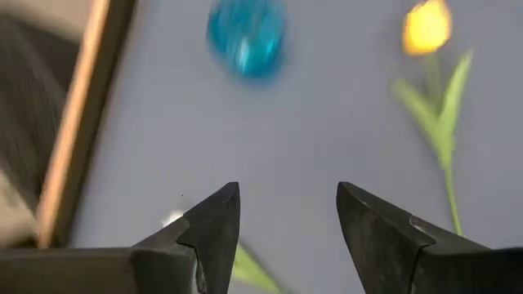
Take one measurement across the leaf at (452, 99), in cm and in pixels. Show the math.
Real size ~ 8.5 cm
Edge pixels: (445, 132), (463, 54)
Apparent size = sqrt((463 - 445)**2 + (132 - 54)**2) = 80 px
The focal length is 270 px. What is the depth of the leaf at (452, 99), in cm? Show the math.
Depth = focal length * real size / apparent size = 270 * 8.5 / 80 = 28.7 cm
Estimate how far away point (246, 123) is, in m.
0.30
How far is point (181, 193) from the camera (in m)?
0.31
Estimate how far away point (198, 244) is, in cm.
6.1
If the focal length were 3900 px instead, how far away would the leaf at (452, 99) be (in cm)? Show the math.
Depth = focal length * real size / apparent size = 3900 * 8.5 / 80 = 414.4 cm
